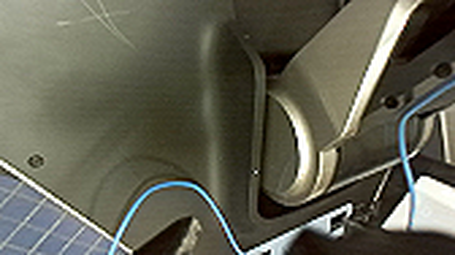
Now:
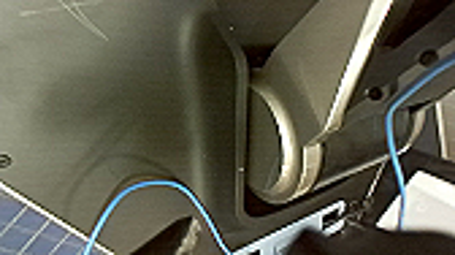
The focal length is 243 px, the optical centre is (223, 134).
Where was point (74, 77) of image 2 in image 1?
[102, 82]
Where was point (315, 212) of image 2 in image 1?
[323, 215]
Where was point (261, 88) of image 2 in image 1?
[277, 93]
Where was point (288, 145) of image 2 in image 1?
[304, 148]
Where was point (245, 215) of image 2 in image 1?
[258, 217]
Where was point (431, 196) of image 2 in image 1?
[437, 201]
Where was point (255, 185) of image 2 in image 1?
[270, 188]
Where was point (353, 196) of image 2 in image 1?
[361, 199]
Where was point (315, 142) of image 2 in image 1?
[331, 147]
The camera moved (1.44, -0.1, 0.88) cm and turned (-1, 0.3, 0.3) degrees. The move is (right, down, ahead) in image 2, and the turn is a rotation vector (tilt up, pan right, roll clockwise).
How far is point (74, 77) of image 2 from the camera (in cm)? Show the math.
Same point in image 1: (102, 82)
Lens distortion: small
With the camera's turn undone = (102, 82) rotated by (1, -0.3, -0.3) degrees = (100, 78)
Disparity in x = 100 - 74 = 26 px
Pixels from centre = 100 - 223 = -123 px
Depth = (focal length × move right - pixels from centre × move ahead) / disparity = (243 × 1.44 - (-123) × 0.88) / 26 = (349.92 - (-108.24)) / 26 = 458.16 / 26 = 17.6 cm
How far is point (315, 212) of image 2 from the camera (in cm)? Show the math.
Same point in image 1: (323, 215)
Lens distortion: small
With the camera's turn undone = (323, 215) rotated by (1, -0.3, -0.3) degrees = (321, 210)
Disparity in x = 321 - 315 = 6 px, too small to triangulate
Depth ≈ 35.8 cm
